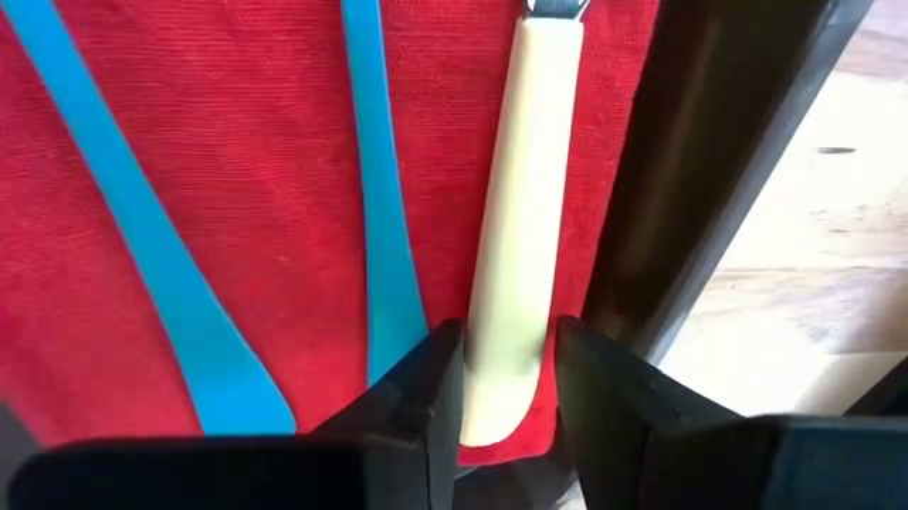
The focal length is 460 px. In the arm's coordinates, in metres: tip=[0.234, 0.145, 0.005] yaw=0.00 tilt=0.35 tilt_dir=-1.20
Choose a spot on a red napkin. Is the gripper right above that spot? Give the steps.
Red napkin: at (219, 72)
Where the gripper would land: (506, 333)
Offset right in the picture ≈ -0.047 m
Offset up in the picture ≈ 0.061 m
Picture right, in the arm's axes = (cos(yaw), sin(yaw)) = (cos(0.00), sin(0.00)) = (1.000, 0.000)
Picture up, in the arm's axes = (-sin(yaw), cos(yaw)) = (0.000, 1.000)
Move = offset right * picture right + offset up * picture up = -0.047 * (1.000, 0.000) + 0.061 * (0.000, 1.000) = (-0.047, 0.061) m
Goal = tip + move = (0.234, 0.145) + (-0.047, 0.061) = (0.187, 0.206) m
Distance to move = sqrt((-0.047)^2 + 0.061^2) = 0.077 m
Lined up (within 0.02 m)? 0.077 >= 0.02, so no
